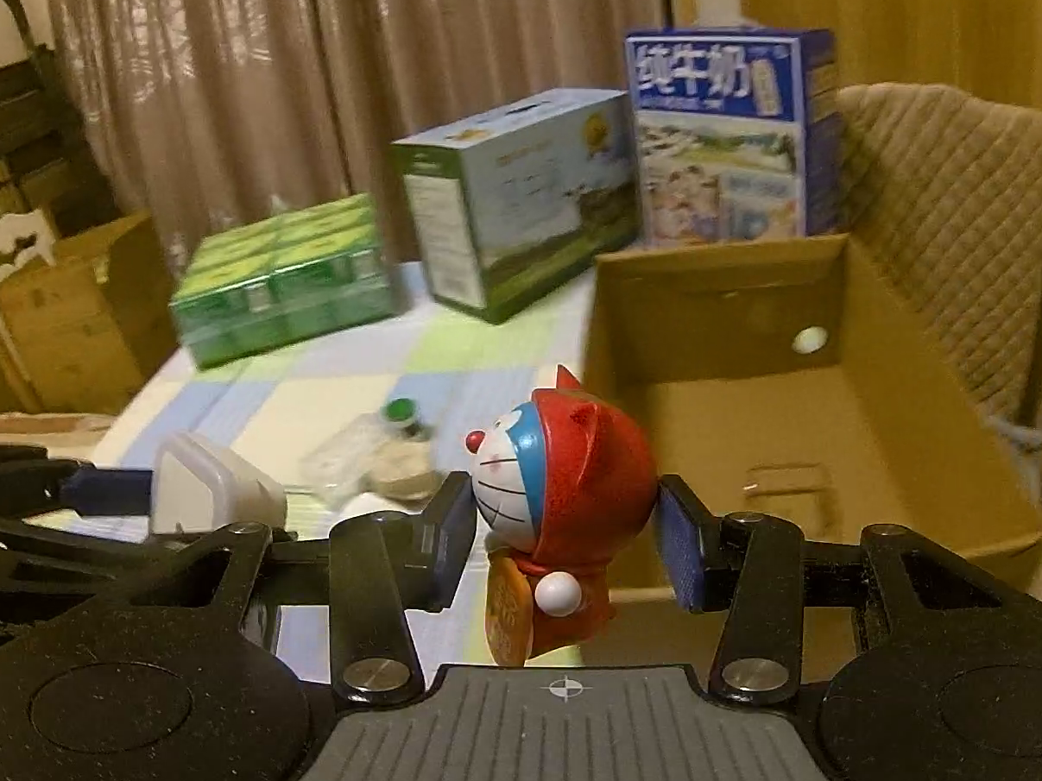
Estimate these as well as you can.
straight-line distance the cardboard box @ (x=736, y=120) to the red-hooded Doraemon figurine @ (x=564, y=475) - 0.614 meters
width (the red-hooded Doraemon figurine) - 0.034 meters
far object the cardboard box @ (x=736, y=120) vs the red-hooded Doraemon figurine - the cardboard box
